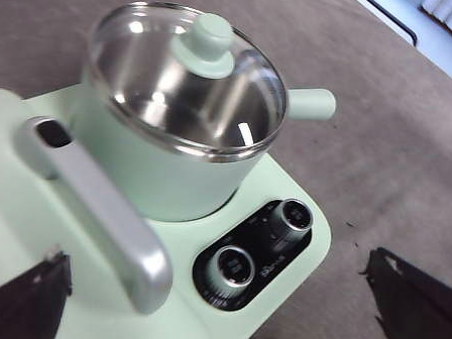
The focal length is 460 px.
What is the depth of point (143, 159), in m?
0.31
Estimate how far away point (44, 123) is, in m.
0.28
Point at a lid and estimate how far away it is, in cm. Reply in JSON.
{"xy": [180, 76], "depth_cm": 33.4}
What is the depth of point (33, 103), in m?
0.38
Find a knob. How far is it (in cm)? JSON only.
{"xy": [231, 267], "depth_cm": 33.3}
